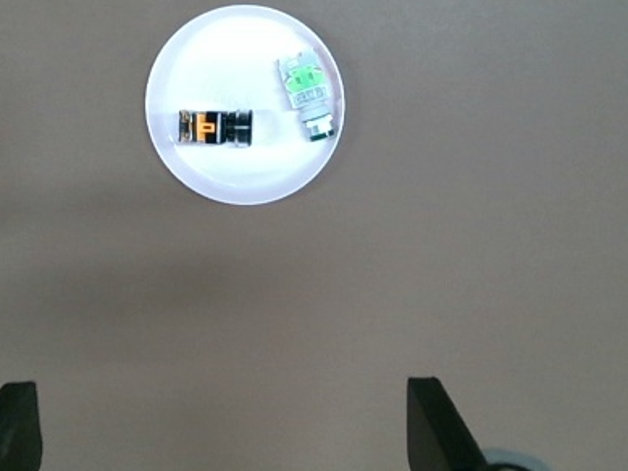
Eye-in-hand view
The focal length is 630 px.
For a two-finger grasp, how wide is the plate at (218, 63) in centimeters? 18.4 centimeters.
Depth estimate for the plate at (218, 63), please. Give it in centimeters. 58.8 centimeters.
